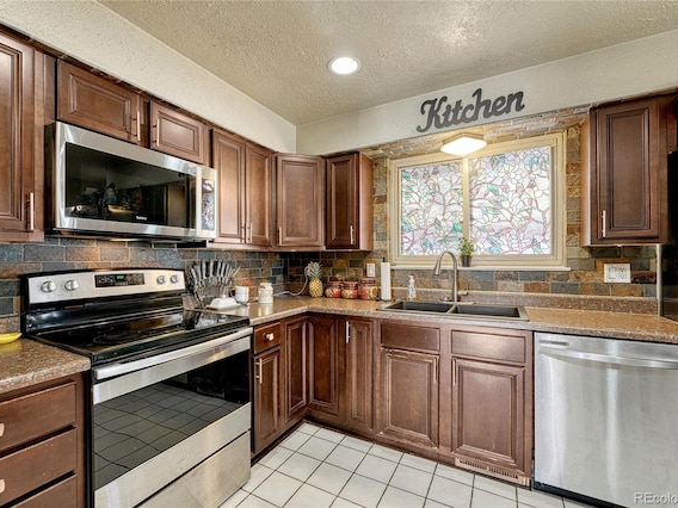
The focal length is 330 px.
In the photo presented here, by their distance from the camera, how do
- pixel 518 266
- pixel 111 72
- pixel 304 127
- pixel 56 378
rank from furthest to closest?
pixel 304 127, pixel 518 266, pixel 111 72, pixel 56 378

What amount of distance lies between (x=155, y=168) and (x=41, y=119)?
490 mm

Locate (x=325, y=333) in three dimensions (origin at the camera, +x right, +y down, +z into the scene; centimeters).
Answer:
(-11, 58, 243)

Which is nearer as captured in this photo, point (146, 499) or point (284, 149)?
point (146, 499)

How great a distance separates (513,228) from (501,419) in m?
1.34

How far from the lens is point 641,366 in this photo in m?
1.63

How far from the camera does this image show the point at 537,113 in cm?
209

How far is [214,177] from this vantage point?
210cm

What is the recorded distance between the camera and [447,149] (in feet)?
7.96

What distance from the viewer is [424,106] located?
2419 mm

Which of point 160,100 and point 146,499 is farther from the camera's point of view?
point 160,100

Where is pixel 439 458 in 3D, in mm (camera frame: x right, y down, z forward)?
(622, 1272, 2079)

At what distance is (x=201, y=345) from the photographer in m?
1.58

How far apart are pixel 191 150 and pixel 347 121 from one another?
1301 mm

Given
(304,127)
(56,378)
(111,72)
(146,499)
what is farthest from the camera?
(304,127)

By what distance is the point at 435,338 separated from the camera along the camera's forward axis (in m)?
2.07

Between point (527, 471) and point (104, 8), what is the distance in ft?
10.6

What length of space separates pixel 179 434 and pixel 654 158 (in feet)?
9.26

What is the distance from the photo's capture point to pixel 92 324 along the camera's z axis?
65.1 inches

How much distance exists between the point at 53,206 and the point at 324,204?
1850 millimetres

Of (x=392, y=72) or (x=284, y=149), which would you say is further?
(x=284, y=149)

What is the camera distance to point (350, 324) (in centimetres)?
234

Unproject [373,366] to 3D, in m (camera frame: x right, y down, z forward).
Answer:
(0.23, 0.77, 2.26)
